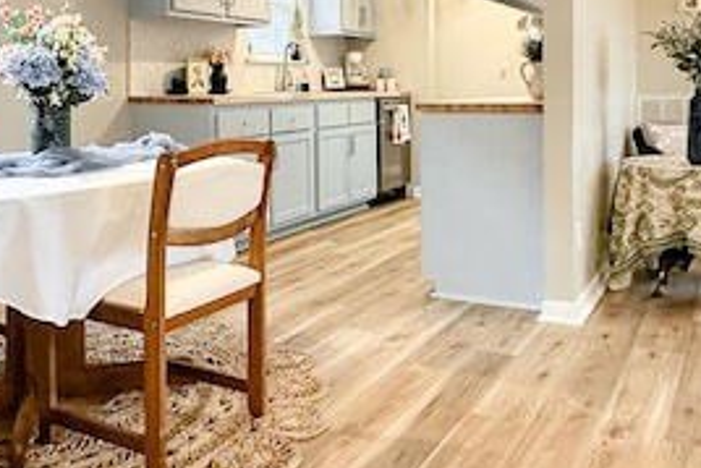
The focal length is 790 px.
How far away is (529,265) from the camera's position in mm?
3839

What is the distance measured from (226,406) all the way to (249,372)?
196mm

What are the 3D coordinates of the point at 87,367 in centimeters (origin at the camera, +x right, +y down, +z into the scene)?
(-86, 43, 258)

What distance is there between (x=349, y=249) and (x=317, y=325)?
5.20 ft

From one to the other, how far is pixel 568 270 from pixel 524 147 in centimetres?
57

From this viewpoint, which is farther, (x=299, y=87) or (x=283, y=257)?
(x=299, y=87)

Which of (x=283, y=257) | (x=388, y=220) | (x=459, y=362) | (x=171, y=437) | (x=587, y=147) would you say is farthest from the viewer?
(x=388, y=220)

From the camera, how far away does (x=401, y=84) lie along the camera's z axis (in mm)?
7280

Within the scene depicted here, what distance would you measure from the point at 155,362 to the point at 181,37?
3.70 m

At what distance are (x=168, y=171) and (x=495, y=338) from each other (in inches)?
75.3

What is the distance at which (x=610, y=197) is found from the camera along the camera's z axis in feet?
14.3

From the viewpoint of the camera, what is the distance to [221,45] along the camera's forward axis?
5.67 m

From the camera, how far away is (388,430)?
254 cm

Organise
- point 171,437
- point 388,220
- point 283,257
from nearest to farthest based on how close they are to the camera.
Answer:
point 171,437 → point 283,257 → point 388,220

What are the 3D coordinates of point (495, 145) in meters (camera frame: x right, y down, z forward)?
(0.66, -0.43, 3.80)

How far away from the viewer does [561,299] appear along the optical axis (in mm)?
3672

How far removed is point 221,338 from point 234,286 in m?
1.07

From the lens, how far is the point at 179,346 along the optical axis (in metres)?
3.22

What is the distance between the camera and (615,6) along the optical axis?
4541 mm

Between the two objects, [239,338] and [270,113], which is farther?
[270,113]

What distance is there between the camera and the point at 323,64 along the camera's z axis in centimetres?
698

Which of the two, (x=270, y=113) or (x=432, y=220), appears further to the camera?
(x=270, y=113)

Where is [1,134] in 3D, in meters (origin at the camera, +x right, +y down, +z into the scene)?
(-1.81, -0.51, 3.90)
